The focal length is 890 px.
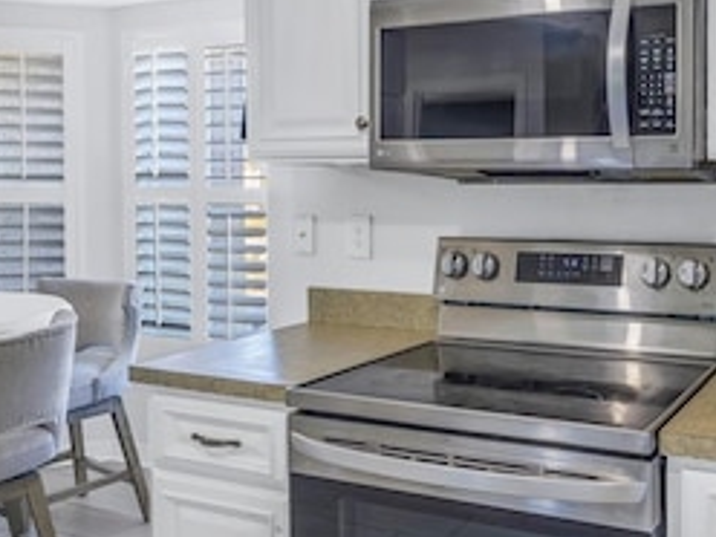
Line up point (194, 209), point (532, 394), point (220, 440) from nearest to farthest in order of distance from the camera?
point (532, 394), point (220, 440), point (194, 209)

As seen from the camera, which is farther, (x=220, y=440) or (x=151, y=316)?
(x=151, y=316)

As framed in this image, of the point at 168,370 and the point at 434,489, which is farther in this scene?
the point at 168,370

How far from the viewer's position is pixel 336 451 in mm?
1746

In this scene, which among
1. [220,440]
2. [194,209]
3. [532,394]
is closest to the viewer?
[532,394]

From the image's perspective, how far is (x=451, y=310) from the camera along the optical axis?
2281 millimetres

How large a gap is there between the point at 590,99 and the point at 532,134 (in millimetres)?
141

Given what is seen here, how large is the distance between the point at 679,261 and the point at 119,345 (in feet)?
8.31

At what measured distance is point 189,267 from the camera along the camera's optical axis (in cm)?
435

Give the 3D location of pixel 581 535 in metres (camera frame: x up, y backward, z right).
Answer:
(-0.45, -1.46, 0.38)

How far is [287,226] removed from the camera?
273 cm

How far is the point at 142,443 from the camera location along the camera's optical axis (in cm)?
430

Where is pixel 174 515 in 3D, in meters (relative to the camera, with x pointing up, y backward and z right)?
(-0.55, -2.12, -0.39)

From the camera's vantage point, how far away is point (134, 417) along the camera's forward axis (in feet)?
14.3

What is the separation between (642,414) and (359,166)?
1.10m

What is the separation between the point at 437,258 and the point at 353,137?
0.40 metres

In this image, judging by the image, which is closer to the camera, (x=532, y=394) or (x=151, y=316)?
(x=532, y=394)

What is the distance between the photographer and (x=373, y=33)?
2.01m

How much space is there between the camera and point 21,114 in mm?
4581

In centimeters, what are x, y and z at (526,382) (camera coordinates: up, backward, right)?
(-24, -180, 35)

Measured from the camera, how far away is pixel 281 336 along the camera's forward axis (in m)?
2.47

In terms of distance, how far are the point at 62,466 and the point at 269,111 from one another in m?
2.61

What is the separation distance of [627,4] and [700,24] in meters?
0.15
